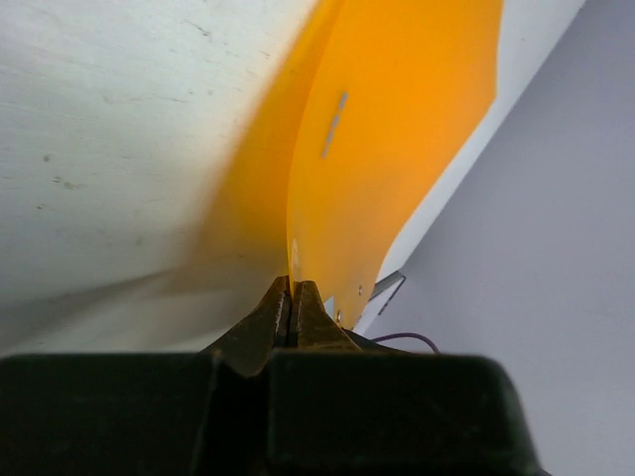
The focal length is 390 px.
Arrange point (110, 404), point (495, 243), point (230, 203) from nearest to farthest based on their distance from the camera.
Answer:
point (110, 404), point (230, 203), point (495, 243)

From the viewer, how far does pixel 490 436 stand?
2.9 centimetres

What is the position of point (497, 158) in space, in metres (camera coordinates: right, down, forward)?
(0.284, -0.127, 0.586)

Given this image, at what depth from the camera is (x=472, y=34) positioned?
22.9cm

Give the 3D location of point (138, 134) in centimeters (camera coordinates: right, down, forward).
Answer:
(-4.3, -2.7, 9.6)

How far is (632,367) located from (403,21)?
2.090 ft

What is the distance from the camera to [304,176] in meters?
0.166

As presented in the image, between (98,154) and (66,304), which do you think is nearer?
(98,154)

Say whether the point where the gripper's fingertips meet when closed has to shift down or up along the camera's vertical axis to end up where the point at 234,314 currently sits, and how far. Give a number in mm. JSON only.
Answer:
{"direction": "down", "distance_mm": 24}

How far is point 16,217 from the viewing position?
0.278 ft

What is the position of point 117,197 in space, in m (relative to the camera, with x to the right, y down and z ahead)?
(-0.051, -0.012, 0.103)

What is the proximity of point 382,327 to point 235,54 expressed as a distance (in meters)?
0.684

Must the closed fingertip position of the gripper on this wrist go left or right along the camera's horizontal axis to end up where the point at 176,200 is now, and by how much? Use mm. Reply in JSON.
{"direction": "left", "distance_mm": 37}

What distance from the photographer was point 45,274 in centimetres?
10.0

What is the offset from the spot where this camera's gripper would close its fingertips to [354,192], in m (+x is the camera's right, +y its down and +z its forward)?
(0.031, -0.045, 0.076)

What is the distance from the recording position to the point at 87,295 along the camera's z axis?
116mm

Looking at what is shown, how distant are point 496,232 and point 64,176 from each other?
2.046ft

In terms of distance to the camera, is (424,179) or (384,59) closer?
(384,59)

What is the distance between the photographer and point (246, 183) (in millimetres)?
146

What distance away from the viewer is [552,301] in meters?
0.587

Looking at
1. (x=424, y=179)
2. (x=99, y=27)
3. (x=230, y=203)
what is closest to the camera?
(x=99, y=27)

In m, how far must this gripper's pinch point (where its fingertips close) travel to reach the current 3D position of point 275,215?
0.042

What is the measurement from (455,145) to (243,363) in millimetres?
363

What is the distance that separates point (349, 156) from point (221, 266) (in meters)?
0.081

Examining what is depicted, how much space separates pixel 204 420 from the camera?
0.039 meters

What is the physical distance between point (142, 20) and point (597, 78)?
62.8 centimetres

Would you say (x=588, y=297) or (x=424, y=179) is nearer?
(x=424, y=179)
